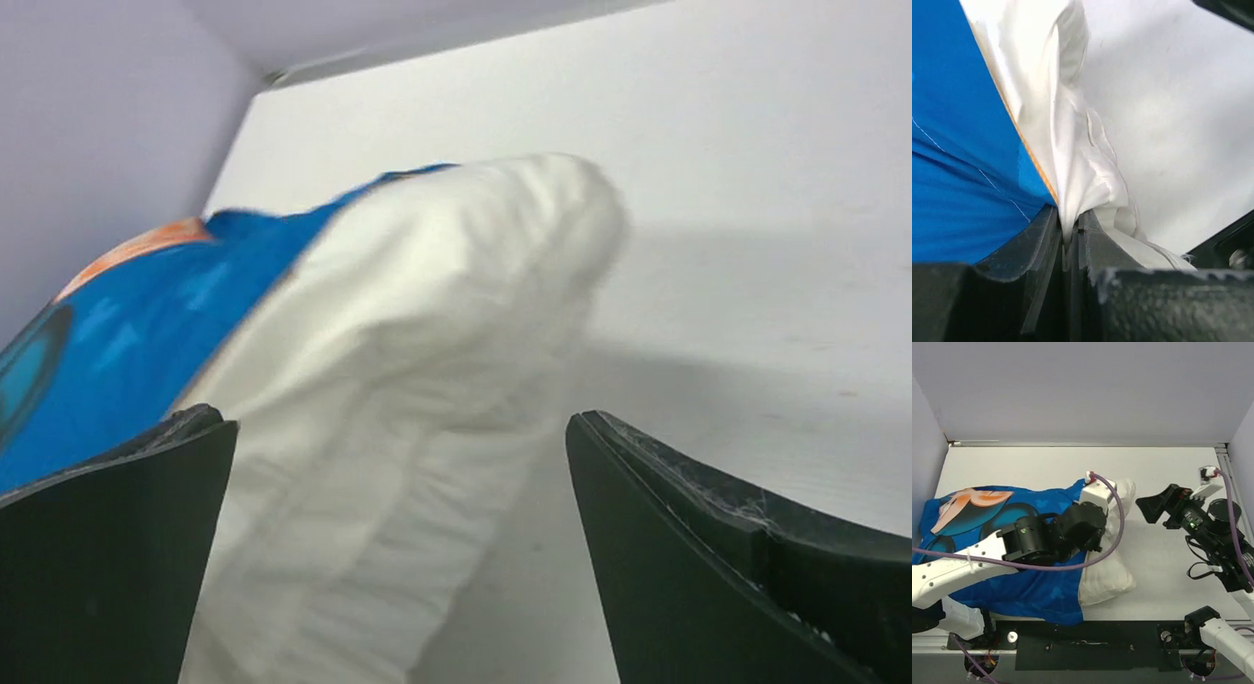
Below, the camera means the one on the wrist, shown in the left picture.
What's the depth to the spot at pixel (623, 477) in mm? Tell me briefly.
About 112mm.
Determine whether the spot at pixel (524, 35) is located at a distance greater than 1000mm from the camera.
No.
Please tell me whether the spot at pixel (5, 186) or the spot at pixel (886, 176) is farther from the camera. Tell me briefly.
It would be the spot at pixel (5, 186).
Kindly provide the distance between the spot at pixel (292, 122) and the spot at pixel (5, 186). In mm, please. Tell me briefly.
My estimate is 343mm.
